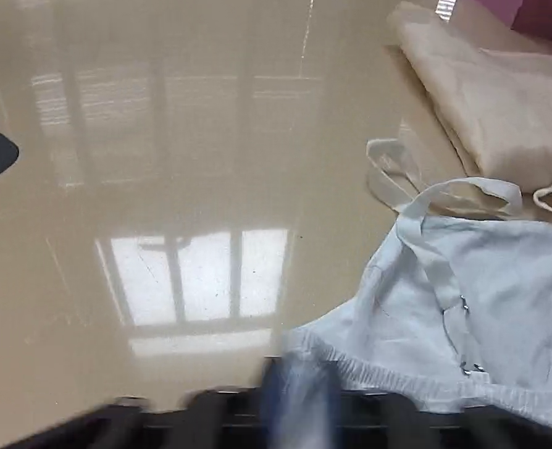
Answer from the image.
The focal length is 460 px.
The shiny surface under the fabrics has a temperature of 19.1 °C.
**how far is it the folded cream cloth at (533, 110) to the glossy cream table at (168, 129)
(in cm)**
24.1

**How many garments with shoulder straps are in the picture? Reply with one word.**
One

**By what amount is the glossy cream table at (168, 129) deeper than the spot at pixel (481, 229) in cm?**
5.1

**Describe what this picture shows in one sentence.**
A strappy garment and a folded piece of fabric lie on a shiny surface that reflects a window, with a blurry dark shape along the bottom edge.

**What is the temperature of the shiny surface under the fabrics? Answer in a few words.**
19.1 °C

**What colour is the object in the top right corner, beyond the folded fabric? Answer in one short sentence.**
It is purple.

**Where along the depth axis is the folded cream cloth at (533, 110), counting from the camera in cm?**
27.9

